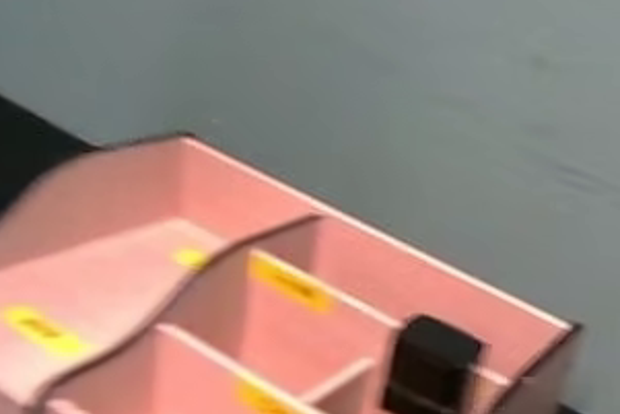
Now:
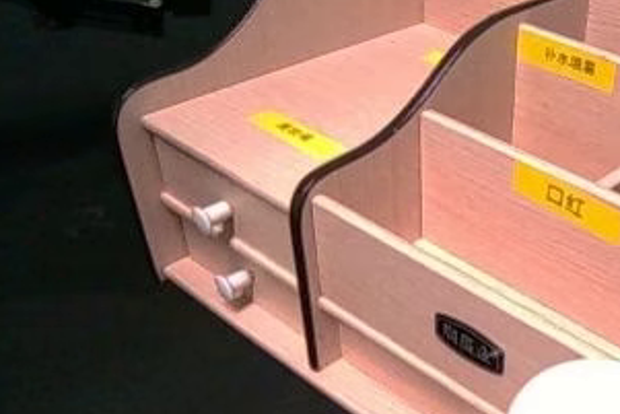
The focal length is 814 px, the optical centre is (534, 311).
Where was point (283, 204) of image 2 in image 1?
[21, 400]
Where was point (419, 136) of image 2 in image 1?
[153, 347]
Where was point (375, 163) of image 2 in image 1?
[111, 371]
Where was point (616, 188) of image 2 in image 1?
[318, 401]
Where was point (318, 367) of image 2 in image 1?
out of view
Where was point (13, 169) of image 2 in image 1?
out of view
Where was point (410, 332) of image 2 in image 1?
out of view
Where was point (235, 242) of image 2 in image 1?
out of view
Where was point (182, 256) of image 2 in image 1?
out of view
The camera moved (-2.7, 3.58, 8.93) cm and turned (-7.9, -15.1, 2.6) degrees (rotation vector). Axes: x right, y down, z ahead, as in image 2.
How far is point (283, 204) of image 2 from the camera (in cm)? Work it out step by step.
Same point in image 1: (21, 400)
Lens distortion: too large to triangulate
Depth by eye ≈ 30.1 cm
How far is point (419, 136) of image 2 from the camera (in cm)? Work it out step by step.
Same point in image 1: (153, 347)
Lens distortion: small
Corrected for the turn = (153, 347) rotated by (7.9, 15.1, -2.6) degrees = (390, 247)
Shift in y = 247 − 136 = 111 px
Pixels from centre = 247 − 311 = -64 px
Depth = (focal length × move down − pixels from centre × move ahead) / shift = (814 × 3.58 − (-64) × 8.93) / 111 = (2914.12 − (-571.52)) / 111 = 3485.64 / 111 = 31.4 cm
